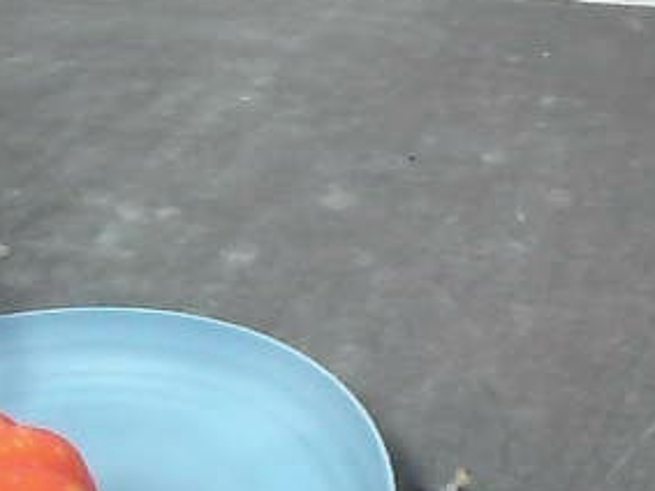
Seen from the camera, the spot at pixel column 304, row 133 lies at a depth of 21.6 in.
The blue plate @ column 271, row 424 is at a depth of 12.8 in.
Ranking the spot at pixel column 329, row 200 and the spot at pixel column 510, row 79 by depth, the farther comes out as the spot at pixel column 510, row 79.
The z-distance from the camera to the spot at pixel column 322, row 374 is 12.6 in.
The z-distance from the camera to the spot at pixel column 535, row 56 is 25.0 in.
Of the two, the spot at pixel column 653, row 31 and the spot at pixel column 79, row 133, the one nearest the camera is the spot at pixel column 79, row 133.
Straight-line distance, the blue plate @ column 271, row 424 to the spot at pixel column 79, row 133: 11.0 in.
